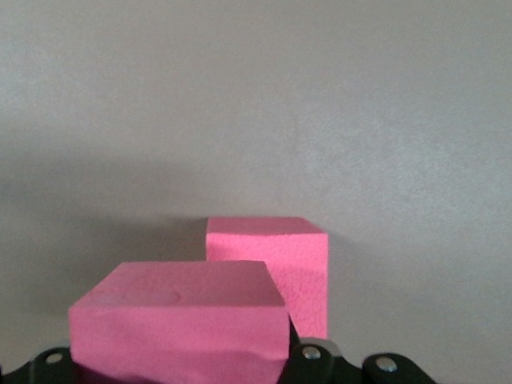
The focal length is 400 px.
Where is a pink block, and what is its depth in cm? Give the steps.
Location: (171, 336)
Endpoints: (70, 337), (289, 337)
Size in pixels = 289 − 70 = 219 px
Actual size ≈ 6.1 cm
Distance = focal length × actual size ÷ size in pixels = 400 × 6.1 ÷ 219 = 11.1 cm
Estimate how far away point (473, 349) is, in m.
0.25
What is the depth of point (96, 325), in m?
0.11
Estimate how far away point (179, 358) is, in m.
0.11
